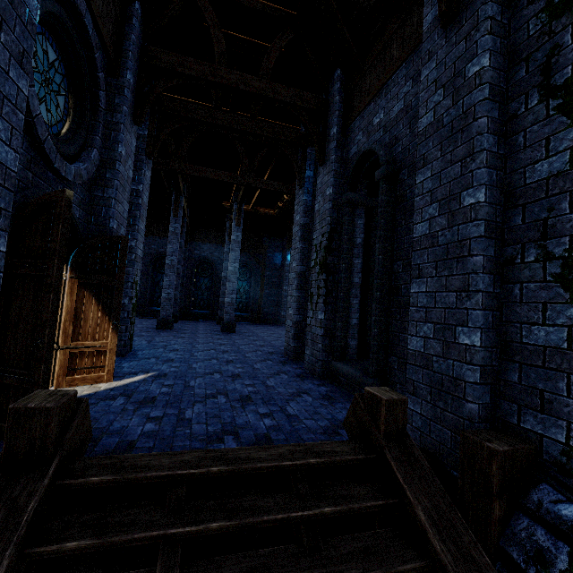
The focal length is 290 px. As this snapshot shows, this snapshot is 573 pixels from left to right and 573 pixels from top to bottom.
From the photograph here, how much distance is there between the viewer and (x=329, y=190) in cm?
682

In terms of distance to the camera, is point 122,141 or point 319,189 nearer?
point 122,141

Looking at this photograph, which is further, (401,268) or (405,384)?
(401,268)

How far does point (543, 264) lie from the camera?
8.58 ft

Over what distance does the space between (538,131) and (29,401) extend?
16.1ft

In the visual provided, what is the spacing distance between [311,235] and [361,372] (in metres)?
4.76

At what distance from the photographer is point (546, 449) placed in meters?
2.47

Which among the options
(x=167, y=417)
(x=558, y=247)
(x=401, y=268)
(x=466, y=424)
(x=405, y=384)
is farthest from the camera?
(x=401, y=268)

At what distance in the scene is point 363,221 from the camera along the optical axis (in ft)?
19.6

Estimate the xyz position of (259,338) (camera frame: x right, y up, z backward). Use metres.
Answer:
(-1.24, -2.37, -12.98)

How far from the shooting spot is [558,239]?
253 centimetres

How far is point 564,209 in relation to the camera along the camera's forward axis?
8.20 feet

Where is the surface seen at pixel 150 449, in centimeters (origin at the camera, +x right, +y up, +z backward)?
(-143, -172, -301)

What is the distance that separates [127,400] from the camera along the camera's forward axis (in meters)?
4.34

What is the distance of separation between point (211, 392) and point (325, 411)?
1.99 meters

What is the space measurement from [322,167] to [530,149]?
5.10m

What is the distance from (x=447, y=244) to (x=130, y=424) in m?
4.40

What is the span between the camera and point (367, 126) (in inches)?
234

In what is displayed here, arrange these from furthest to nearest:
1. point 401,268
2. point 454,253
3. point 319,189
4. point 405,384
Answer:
point 319,189, point 401,268, point 405,384, point 454,253

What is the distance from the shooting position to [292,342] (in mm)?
8539

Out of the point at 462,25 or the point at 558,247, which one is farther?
the point at 462,25

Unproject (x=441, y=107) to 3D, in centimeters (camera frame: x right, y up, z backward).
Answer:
(195, 225, -360)

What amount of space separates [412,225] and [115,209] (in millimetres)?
5370
